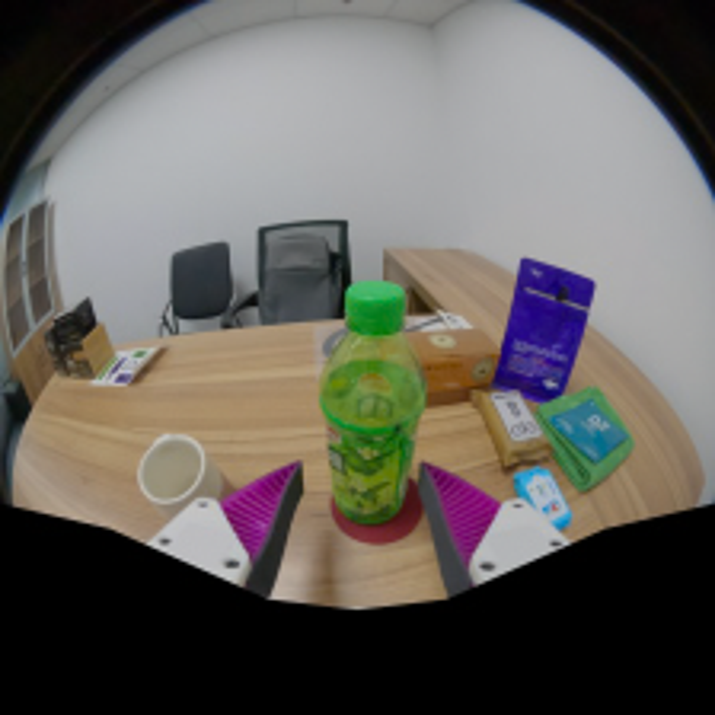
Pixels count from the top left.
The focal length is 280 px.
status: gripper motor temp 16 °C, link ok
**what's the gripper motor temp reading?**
The gripper motor is at 16 °C.

**please estimate depth for the green bottle at (371, 438)**
15.1 centimeters

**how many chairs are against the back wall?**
two

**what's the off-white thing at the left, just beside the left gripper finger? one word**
mug

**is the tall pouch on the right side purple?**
yes, it is

